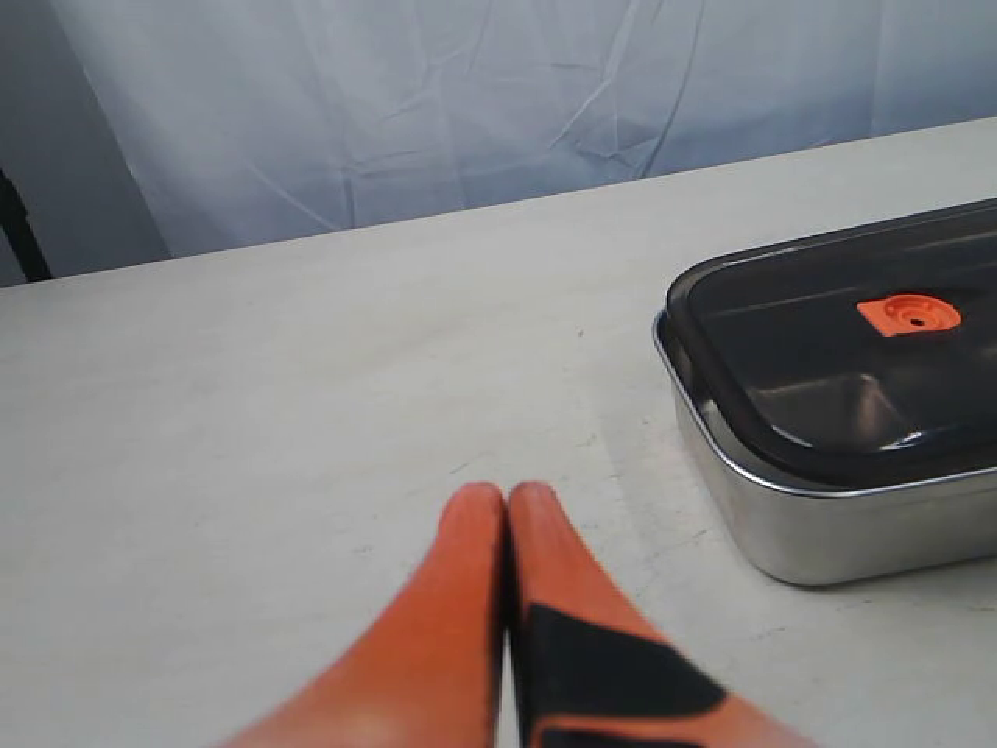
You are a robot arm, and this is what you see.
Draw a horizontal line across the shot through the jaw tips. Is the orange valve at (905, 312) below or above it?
above
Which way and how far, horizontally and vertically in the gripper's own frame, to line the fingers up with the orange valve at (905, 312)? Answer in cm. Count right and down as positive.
(+17, +3)
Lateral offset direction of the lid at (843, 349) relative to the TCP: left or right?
right
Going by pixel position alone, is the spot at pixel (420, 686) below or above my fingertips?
below
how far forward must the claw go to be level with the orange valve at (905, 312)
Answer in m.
0.20
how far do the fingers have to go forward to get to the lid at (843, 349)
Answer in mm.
186
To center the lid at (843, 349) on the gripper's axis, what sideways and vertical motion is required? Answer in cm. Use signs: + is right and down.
(+14, +4)
